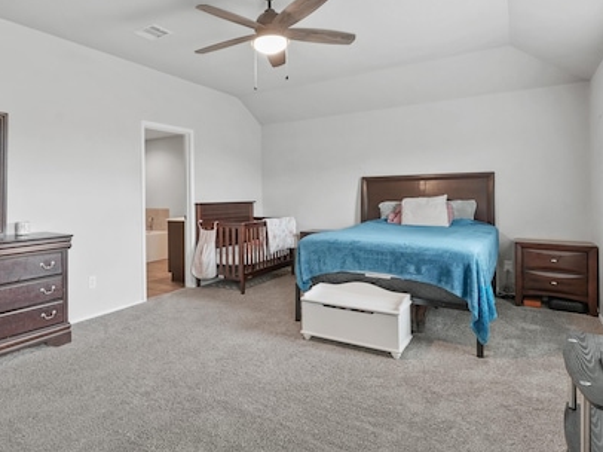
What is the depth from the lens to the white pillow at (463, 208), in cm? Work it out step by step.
Opposite edges: (450, 205), (477, 205)
Physical size parallel to the image plane ≈ 33.2 cm
Size in pixels = 477 − 450 = 27 px
Focal length ≈ 400 px
Distance from the camera = focal length × physical size ÷ size in pixels = 400 × 33.2 ÷ 27 = 491.9 cm
